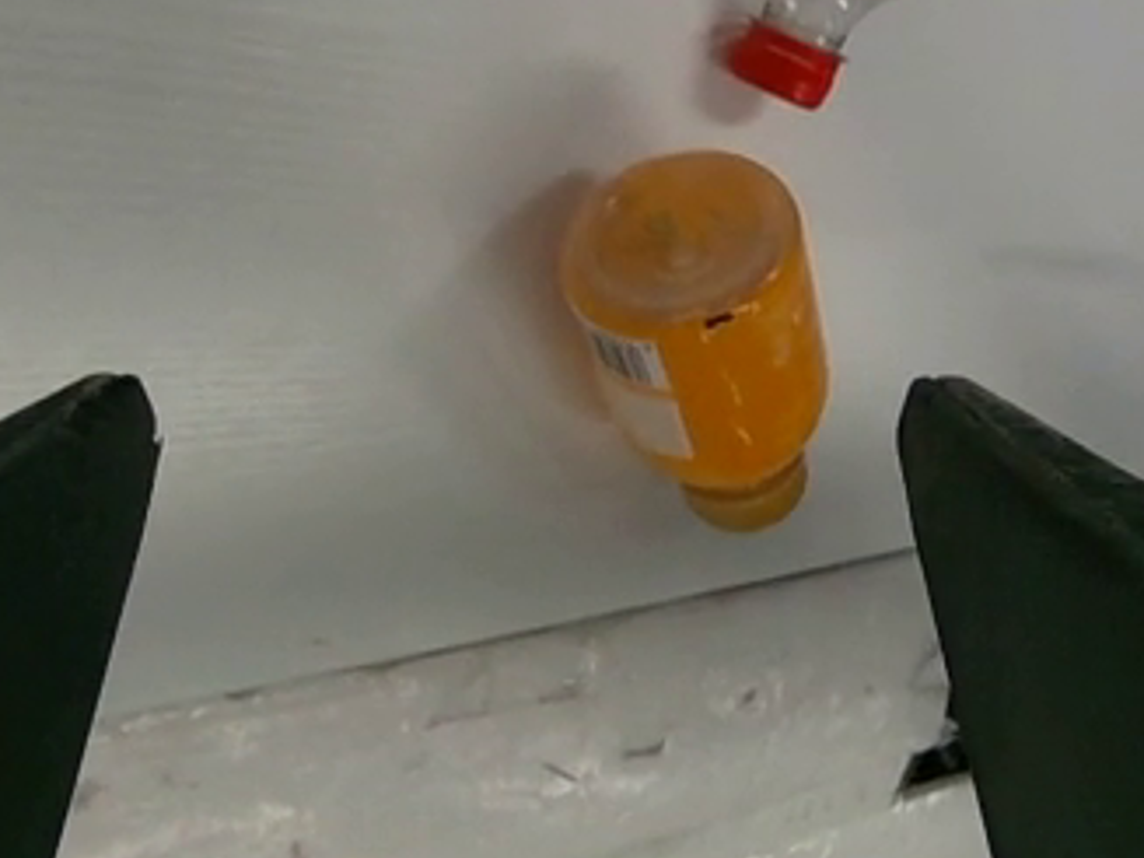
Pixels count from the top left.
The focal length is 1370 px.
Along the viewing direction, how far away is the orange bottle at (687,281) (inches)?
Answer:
I'd estimate 13.3 in.
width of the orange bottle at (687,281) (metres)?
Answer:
Around 0.057 m across.
